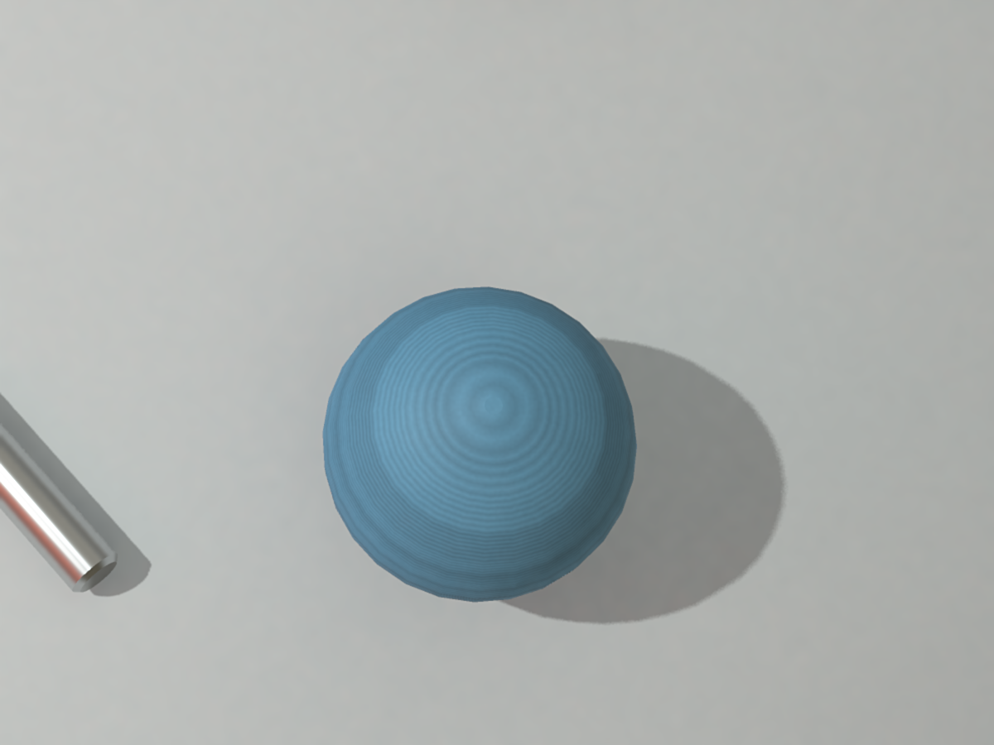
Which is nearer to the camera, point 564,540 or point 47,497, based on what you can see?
point 564,540

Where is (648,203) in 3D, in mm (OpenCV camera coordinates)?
(33, -37, 285)

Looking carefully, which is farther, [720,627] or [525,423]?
[720,627]

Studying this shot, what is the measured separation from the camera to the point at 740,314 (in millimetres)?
280

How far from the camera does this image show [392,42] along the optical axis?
0.952ft

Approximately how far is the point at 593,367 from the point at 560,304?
56 mm

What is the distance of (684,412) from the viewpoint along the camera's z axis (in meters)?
0.273

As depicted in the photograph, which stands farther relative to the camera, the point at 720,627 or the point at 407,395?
the point at 720,627

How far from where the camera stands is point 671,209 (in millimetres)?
286

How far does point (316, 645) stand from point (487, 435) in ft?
0.228

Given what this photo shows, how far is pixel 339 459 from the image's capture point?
223mm

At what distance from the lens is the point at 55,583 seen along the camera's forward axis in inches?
9.95

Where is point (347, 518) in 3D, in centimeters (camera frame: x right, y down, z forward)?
(-2.6, 2.5, 22.8)

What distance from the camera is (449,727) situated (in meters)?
0.252

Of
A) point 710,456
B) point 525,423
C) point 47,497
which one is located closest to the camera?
point 525,423

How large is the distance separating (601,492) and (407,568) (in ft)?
0.116

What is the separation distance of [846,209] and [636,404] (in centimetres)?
6.6

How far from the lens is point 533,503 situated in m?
0.213

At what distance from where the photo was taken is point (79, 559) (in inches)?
9.61

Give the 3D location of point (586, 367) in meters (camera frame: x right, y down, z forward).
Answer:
(0.015, -0.001, 0.222)

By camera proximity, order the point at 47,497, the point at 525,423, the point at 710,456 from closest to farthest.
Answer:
the point at 525,423, the point at 47,497, the point at 710,456

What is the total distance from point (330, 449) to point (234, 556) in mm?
45
